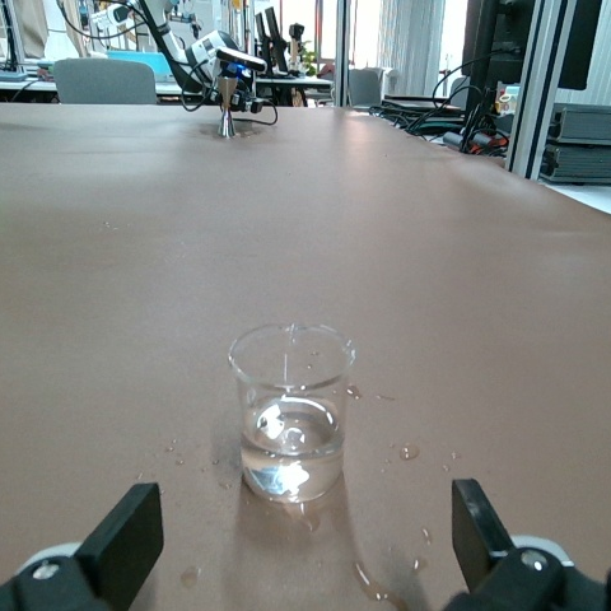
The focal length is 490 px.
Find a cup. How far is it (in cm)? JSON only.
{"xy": [275, 397], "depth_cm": 22.9}
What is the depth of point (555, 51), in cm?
68.9
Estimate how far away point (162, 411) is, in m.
0.25
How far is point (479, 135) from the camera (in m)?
1.13
